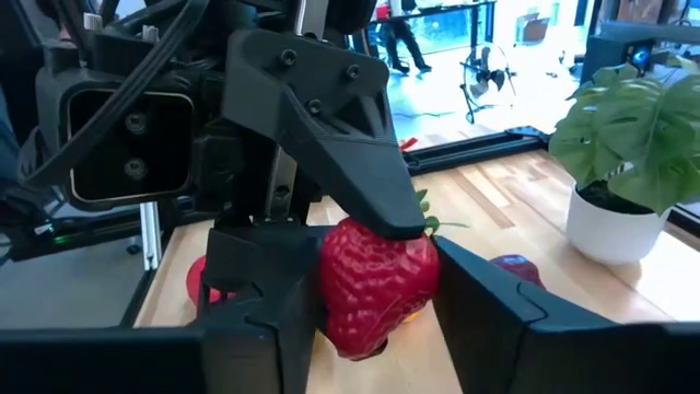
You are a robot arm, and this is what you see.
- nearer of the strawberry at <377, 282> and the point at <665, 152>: strawberry at <377, 282>
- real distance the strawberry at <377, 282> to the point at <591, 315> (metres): 0.041
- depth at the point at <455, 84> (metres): 3.630
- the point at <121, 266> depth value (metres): 0.566
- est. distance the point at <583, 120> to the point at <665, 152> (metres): 0.070
